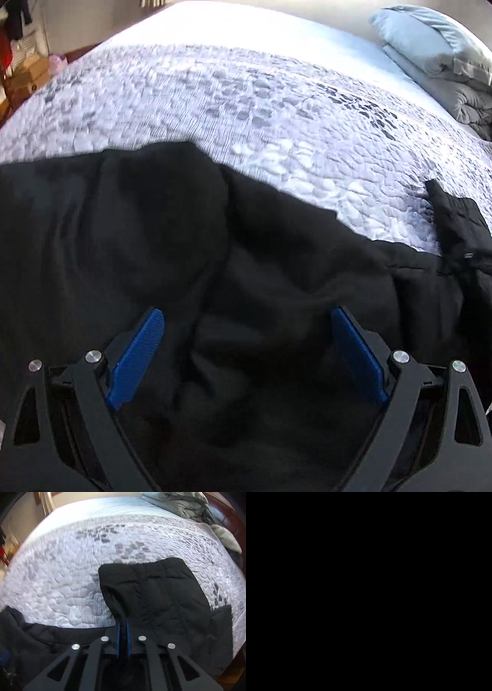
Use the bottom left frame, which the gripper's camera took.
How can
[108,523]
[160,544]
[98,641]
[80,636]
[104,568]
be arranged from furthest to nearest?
1. [108,523]
2. [160,544]
3. [104,568]
4. [80,636]
5. [98,641]

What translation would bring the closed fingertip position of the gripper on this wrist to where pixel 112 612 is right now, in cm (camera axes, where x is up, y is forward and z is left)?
(1.6, -1.2, 1.4)

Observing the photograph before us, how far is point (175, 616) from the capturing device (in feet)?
0.383

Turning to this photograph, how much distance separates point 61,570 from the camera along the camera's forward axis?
0.168 metres

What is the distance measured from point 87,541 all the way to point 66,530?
197mm

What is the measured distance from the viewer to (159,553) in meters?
0.185

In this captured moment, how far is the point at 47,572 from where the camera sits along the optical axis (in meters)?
0.167

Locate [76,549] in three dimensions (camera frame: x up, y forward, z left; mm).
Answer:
(118, 196, 117)

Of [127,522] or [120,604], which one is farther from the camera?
[127,522]

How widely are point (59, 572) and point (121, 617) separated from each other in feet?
0.540

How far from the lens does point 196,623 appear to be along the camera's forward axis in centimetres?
10.6

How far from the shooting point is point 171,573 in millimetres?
148

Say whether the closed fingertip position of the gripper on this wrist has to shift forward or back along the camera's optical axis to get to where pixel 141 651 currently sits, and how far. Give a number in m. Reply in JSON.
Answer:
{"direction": "back", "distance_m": 0.070}

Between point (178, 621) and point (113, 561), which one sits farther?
point (113, 561)

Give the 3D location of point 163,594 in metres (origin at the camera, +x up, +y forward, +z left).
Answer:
(0.004, 0.131, -0.060)

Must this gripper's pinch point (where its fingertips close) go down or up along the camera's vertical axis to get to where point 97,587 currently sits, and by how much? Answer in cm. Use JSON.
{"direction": "up", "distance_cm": 5.1}

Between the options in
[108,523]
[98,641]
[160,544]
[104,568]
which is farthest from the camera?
[108,523]

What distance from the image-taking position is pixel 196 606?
0.117 metres

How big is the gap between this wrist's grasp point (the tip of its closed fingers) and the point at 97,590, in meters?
0.065

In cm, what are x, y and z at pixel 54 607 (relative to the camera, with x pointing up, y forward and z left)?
(-1.9, 13.4, 12.0)

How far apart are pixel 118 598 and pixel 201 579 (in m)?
0.189

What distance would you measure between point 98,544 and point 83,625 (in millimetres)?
186

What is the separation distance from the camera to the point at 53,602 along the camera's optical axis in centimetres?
13.8

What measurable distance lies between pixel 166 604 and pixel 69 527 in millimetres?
455

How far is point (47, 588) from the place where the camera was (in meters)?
0.149

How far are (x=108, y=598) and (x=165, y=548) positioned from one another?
18.7 centimetres

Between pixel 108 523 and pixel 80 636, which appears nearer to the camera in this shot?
pixel 80 636
